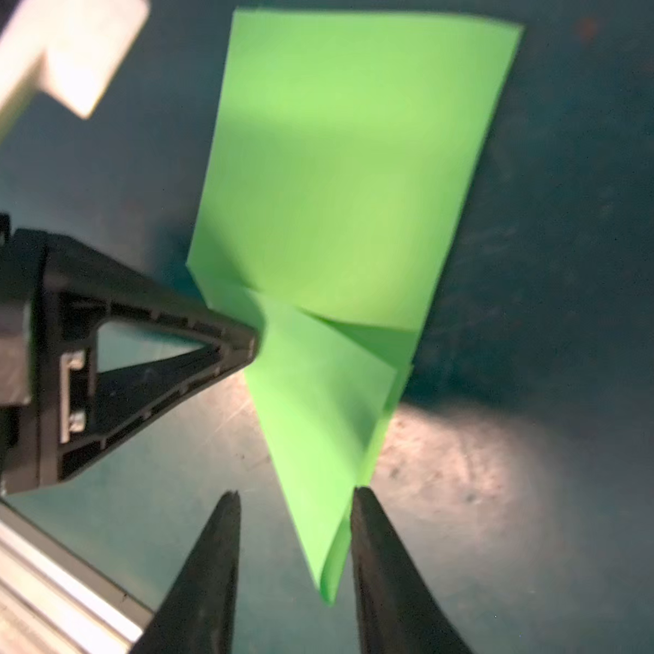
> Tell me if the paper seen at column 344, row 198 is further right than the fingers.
yes
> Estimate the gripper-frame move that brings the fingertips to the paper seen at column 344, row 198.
2.4 cm to the right, 5.9 cm up and 7.8 cm forward
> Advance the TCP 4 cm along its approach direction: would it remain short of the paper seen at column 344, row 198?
yes
